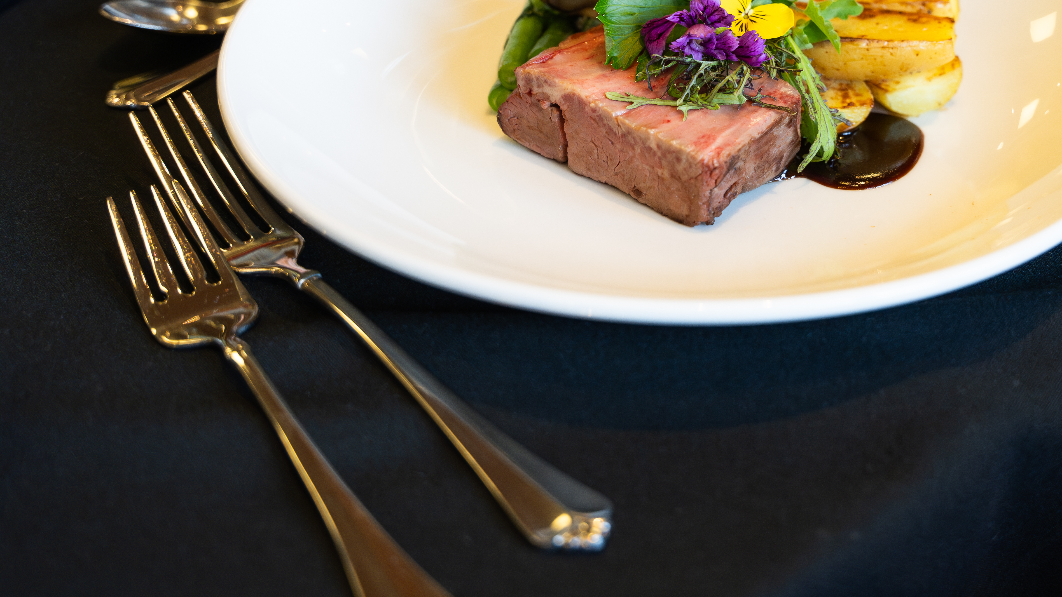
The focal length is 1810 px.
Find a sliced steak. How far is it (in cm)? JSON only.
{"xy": [648, 134], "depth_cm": 50.5}
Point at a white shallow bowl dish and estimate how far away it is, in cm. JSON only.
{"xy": [579, 248], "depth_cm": 50.0}
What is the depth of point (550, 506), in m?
0.44
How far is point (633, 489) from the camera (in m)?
0.45
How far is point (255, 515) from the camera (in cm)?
44.0
